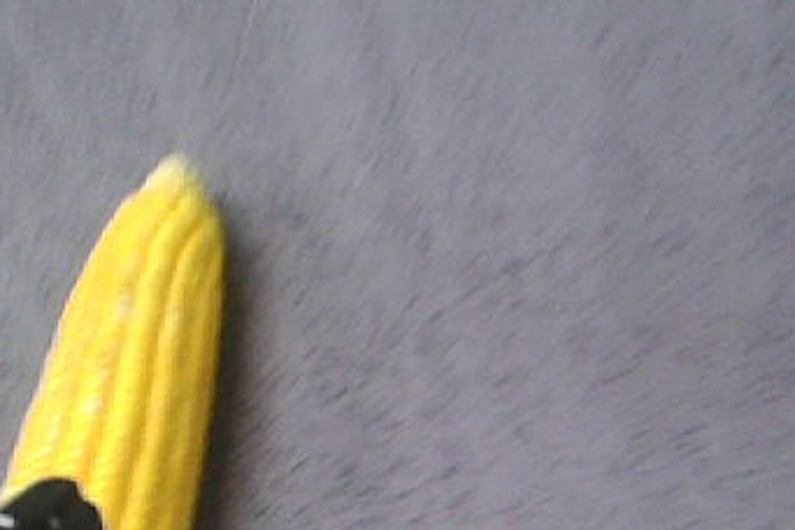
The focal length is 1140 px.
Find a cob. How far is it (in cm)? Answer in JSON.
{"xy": [122, 405], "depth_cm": 31.2}
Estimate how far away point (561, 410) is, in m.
0.35
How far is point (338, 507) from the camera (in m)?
0.34
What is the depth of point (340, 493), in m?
0.34
